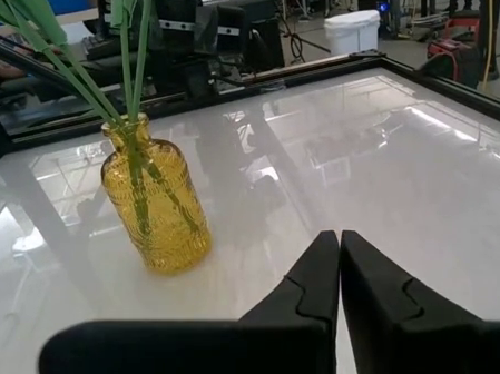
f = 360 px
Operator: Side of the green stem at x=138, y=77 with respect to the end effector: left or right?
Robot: left
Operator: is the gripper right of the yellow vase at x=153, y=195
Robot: yes
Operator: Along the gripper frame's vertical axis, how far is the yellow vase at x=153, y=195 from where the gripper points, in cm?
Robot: 4.8cm down
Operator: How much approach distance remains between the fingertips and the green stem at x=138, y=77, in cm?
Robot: 17.5cm
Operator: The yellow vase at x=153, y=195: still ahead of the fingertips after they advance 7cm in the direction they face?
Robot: yes
